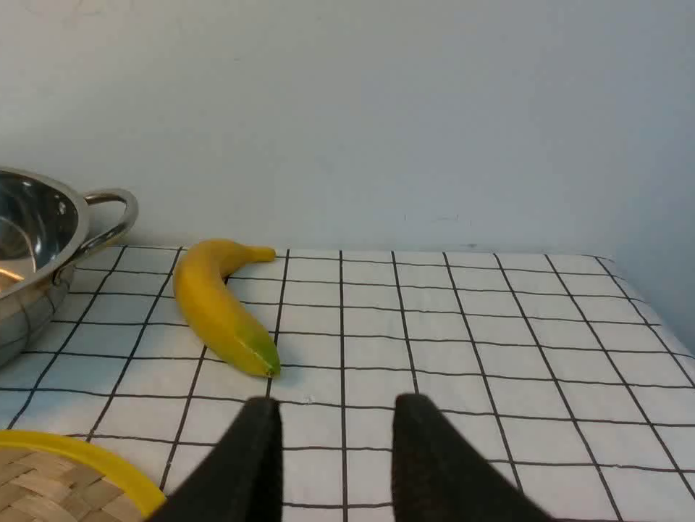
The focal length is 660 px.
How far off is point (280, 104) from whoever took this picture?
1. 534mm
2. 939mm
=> 1.
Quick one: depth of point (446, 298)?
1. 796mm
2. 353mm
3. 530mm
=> 3.
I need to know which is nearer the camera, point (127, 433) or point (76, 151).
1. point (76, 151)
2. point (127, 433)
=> 2.
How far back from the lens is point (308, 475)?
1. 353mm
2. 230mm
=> 1.
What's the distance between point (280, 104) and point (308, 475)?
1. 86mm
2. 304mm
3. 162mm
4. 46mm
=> 2.
